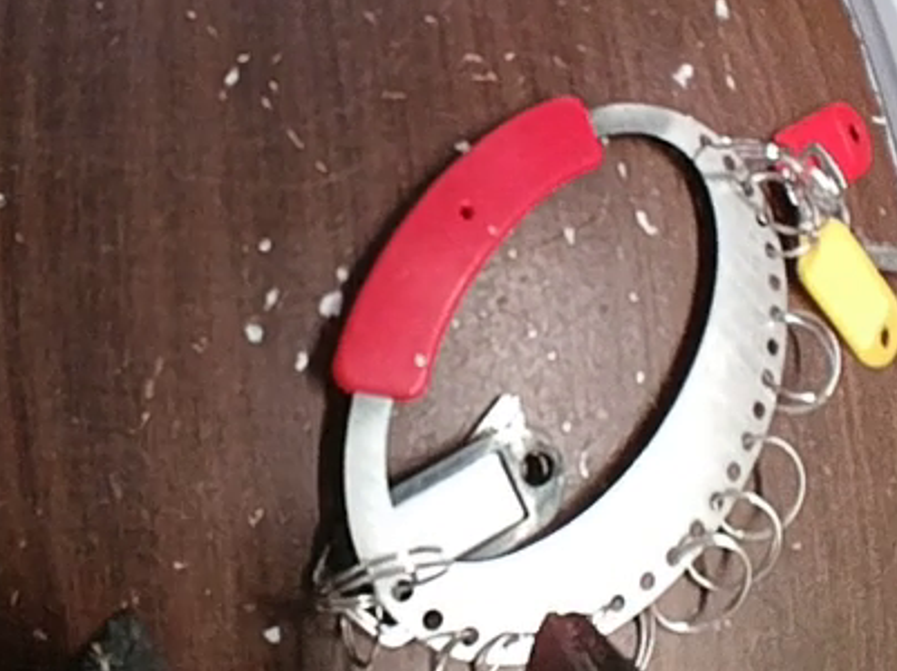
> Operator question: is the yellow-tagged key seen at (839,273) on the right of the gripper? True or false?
True
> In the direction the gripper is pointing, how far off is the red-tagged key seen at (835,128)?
Approximately 4.8 inches
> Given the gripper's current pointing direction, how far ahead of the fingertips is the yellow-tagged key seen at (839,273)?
Approximately 3.5 inches
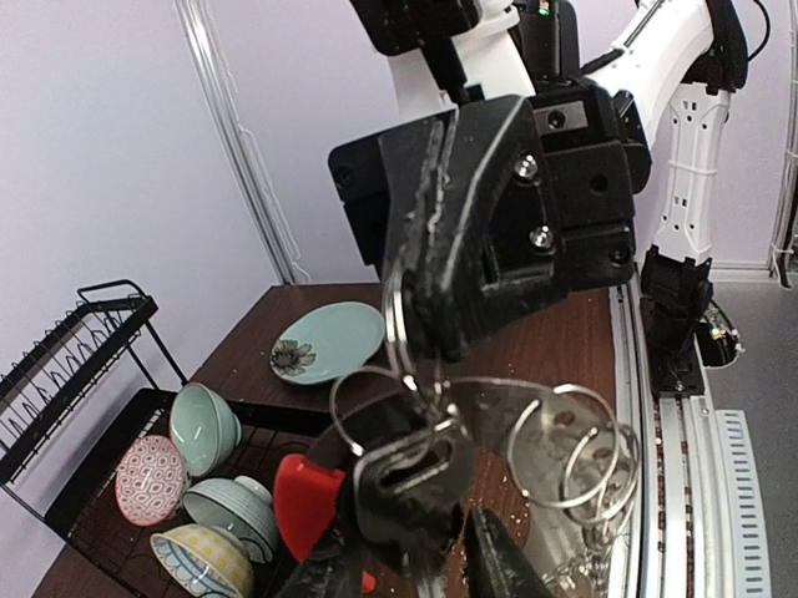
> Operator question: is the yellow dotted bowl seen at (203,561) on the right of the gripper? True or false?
False
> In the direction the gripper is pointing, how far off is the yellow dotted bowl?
Approximately 4.0 inches
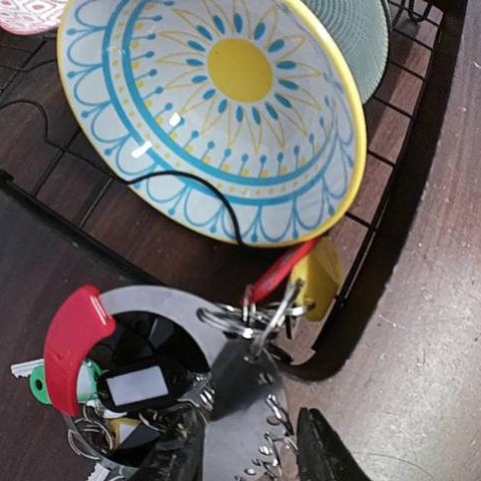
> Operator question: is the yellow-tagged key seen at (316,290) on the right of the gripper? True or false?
True
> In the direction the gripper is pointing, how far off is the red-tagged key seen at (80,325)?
Approximately 0.8 inches
